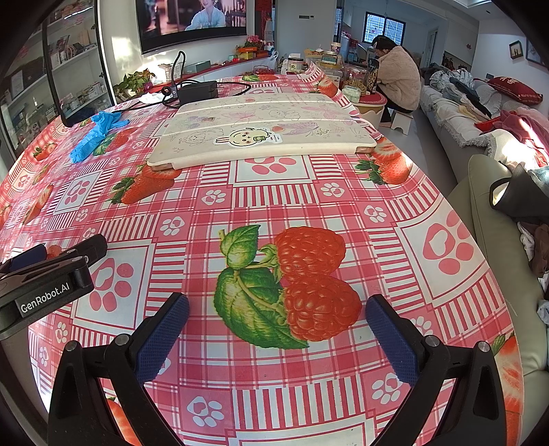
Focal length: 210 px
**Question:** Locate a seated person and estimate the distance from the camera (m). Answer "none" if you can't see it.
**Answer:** [395, 75], 1.103 m

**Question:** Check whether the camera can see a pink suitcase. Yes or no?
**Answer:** no

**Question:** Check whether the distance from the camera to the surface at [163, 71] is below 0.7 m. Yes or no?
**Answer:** no

